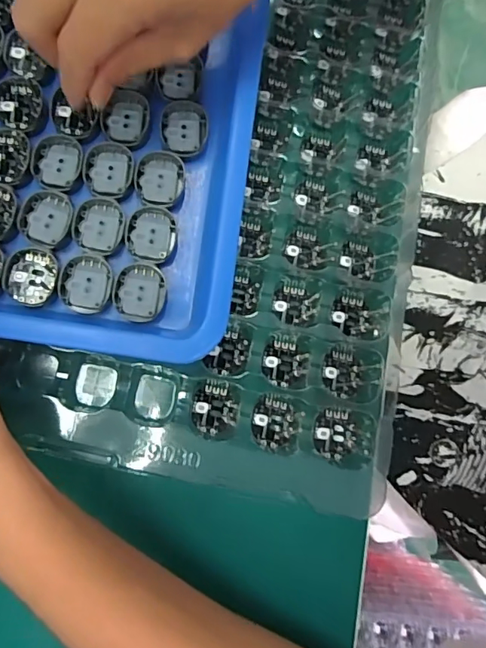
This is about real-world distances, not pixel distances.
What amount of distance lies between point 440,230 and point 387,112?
108 millimetres

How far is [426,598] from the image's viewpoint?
627mm

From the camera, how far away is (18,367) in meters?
0.232

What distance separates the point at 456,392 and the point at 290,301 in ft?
0.401

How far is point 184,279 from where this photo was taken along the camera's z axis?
23.3 centimetres

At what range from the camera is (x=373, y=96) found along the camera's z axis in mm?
287

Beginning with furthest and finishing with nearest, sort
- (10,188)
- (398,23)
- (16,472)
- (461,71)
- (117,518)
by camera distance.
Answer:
(461,71), (398,23), (117,518), (10,188), (16,472)

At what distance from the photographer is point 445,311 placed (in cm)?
34.0

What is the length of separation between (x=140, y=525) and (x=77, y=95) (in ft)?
0.718

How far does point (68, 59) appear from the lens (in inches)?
7.16

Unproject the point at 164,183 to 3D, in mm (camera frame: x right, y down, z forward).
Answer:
(-41, -73, 236)

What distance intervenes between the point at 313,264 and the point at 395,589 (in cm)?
53.1

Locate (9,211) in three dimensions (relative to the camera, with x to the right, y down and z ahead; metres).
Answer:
(-0.117, -0.057, 0.221)

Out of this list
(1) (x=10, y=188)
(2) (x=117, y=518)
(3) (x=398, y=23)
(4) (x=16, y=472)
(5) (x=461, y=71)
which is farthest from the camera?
(5) (x=461, y=71)

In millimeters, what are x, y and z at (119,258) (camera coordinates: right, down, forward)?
(-62, -34, 230)

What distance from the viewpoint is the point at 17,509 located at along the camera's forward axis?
162 millimetres

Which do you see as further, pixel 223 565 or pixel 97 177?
pixel 223 565

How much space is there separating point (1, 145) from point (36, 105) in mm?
29

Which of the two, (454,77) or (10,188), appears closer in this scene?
(10,188)

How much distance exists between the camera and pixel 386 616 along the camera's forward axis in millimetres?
587

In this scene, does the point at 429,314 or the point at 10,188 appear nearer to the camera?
the point at 10,188

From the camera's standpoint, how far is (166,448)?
0.230m
